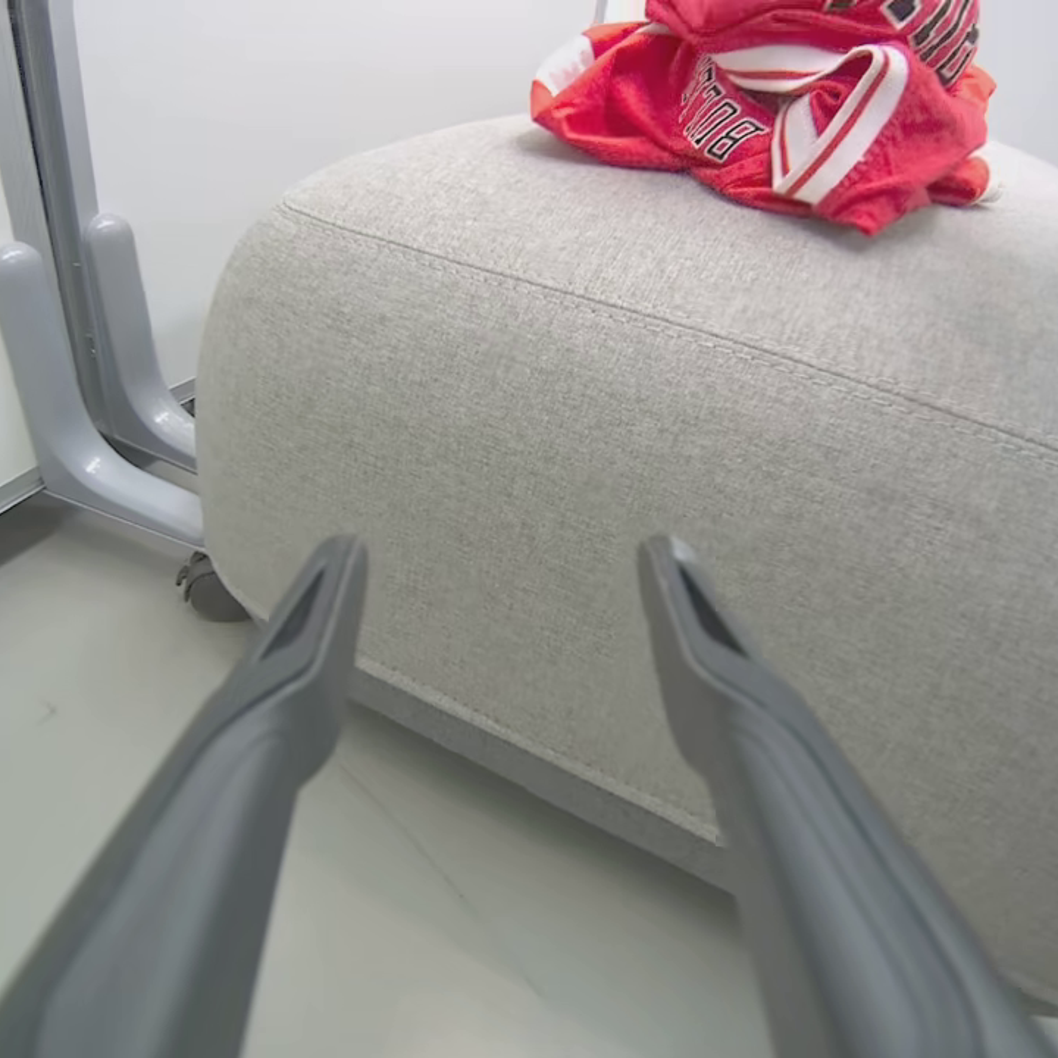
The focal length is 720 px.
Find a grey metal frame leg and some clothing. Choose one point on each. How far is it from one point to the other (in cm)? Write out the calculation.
Grey metal frame leg: at (58, 366), depth ≈ 51.4 cm
Clothing: at (761, 102), depth ≈ 30.1 cm
Gap in the image plane ≈ 43.9 cm
Depth gap = 51.4 - 30.1 = 21.3 cm
Total distance = √(gap in the image plane² + depth gap²) = √(43.9² + 21.3²) = 48.8 cm
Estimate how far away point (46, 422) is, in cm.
51.7
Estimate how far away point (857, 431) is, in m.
0.238
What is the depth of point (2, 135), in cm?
42.5
